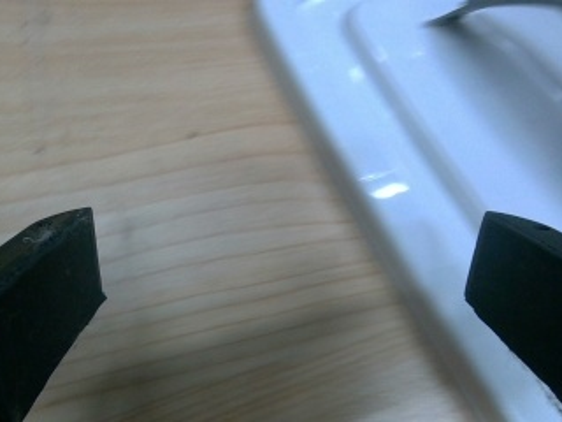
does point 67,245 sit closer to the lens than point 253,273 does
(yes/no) Yes
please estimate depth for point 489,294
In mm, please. 85 mm
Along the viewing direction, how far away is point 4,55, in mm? 144 mm
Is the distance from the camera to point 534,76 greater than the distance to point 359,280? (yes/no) Yes
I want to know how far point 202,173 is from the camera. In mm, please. 138 mm
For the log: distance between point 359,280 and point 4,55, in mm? 164 mm
